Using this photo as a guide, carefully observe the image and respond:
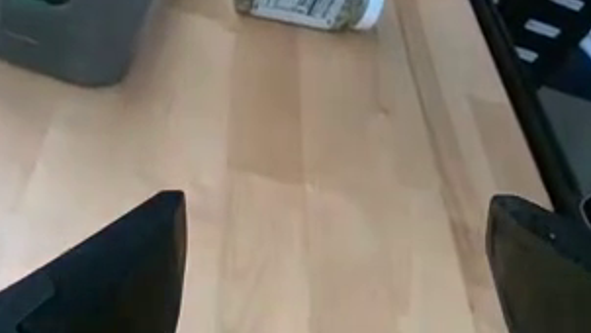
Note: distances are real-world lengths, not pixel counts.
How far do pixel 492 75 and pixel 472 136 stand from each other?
97 mm

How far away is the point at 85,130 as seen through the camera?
32.5cm

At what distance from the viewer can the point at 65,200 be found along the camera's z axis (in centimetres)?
29.4

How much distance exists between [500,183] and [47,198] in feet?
0.966

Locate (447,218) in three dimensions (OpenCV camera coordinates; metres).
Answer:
(0.092, 0.031, 0.394)

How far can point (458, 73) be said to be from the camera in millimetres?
515

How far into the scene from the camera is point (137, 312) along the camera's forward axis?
0.263ft

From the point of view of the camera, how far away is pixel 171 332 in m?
0.098

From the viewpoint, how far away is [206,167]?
13.50 inches

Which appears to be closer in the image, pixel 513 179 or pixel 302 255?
pixel 302 255

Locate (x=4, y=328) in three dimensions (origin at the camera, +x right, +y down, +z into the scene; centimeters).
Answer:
(-2.8, 1.6, 6.2)

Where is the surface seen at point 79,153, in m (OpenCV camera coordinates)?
(-0.109, -0.007, 0.315)

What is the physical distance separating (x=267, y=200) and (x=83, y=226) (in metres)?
0.099

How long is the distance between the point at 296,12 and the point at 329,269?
20.5 centimetres

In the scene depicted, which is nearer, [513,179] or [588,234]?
[588,234]

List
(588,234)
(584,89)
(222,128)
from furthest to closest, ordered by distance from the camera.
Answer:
1. (584,89)
2. (222,128)
3. (588,234)

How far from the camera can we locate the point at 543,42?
2.682ft

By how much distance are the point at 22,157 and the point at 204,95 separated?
116 millimetres

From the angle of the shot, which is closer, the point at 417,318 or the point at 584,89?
the point at 417,318

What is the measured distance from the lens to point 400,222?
1.234 feet

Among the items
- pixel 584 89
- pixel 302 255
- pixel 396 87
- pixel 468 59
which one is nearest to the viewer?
pixel 302 255

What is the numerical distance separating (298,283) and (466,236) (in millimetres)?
125

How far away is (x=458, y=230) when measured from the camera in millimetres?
392
